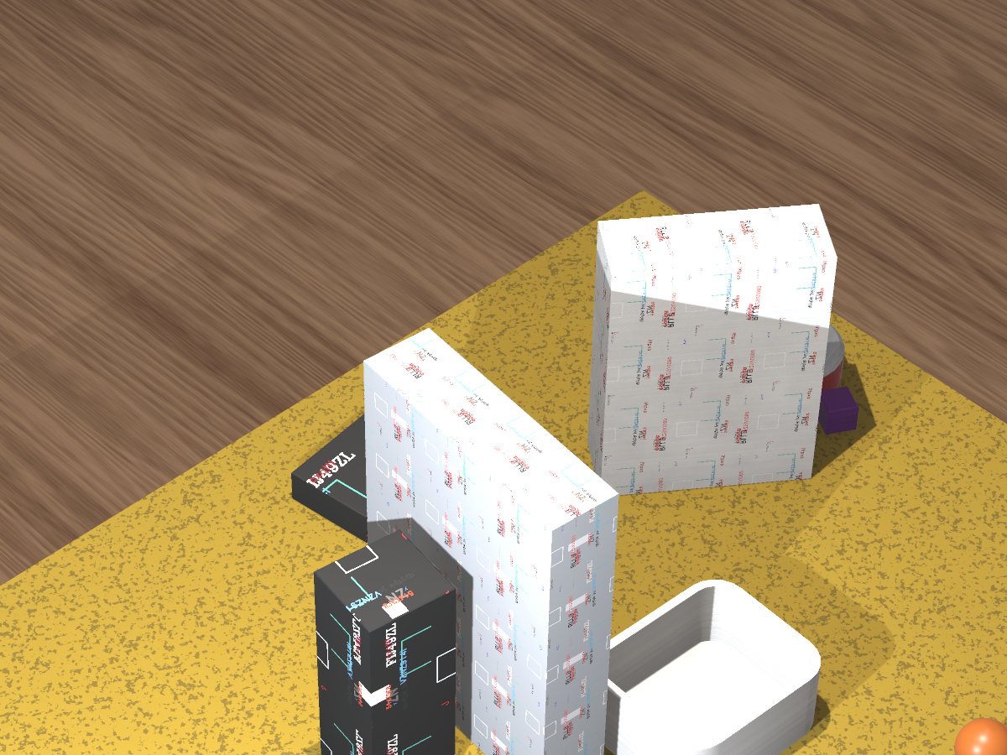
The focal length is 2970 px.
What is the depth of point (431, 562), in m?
2.00
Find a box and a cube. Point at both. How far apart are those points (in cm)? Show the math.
Box: at (709, 347), depth ≈ 216.6 cm
Cube: at (837, 410), depth ≈ 229.5 cm
Gap in the image plane ≈ 11.8 cm
Depth gap = 229.5 − 216.6 = 12.9 cm
Straight-line distance = √(gap in the image plane² + depth gap²) = √(11.8² + 12.9²) = 17.5 cm
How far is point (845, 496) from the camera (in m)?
2.26
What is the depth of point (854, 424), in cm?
230.9
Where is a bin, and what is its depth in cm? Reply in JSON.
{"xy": [710, 679], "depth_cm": 211.8}
